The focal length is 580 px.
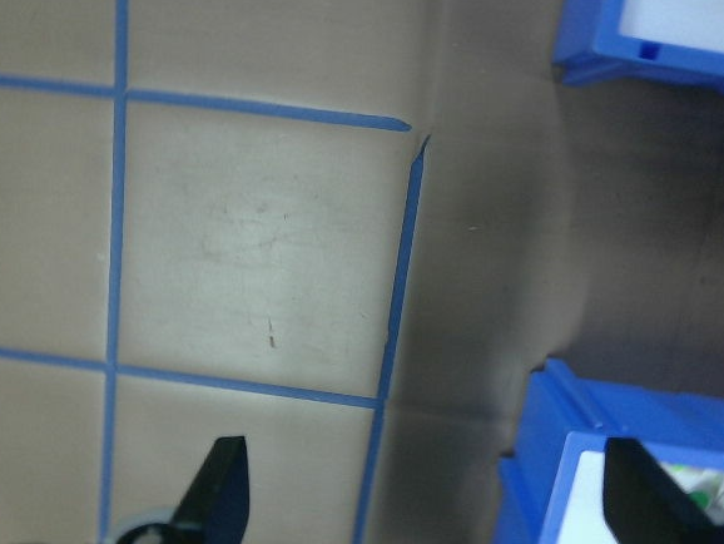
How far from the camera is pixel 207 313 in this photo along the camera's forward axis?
0.493 meters

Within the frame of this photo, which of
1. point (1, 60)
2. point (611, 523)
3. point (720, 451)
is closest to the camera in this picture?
point (611, 523)

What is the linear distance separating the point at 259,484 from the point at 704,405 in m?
0.383

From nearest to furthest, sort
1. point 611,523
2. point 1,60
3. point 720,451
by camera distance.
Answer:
point 611,523 < point 720,451 < point 1,60

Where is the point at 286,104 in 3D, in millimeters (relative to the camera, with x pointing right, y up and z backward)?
(-59, 131, -452)

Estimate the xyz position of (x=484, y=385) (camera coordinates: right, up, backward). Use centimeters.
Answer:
(10.4, -9.7, -49.5)

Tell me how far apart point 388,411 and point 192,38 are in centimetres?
34.3

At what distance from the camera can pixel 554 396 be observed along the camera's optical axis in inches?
17.30

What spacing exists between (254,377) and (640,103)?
1.255 ft

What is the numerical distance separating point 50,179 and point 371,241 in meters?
0.266

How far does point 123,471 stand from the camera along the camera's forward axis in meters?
0.531

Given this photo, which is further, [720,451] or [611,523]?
[720,451]

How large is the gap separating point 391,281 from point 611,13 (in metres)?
0.247

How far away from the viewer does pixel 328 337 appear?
0.493 meters

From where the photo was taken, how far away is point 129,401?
20.27 inches

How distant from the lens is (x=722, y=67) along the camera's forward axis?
1.101 feet

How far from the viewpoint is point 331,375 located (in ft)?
1.640

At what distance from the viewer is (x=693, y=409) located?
0.451 meters

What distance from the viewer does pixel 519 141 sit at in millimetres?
450

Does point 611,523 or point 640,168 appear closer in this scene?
point 611,523

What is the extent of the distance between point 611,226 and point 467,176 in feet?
0.402

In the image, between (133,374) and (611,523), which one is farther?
(133,374)

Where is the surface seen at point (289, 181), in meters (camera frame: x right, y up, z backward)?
(-0.058, 0.073, -0.465)
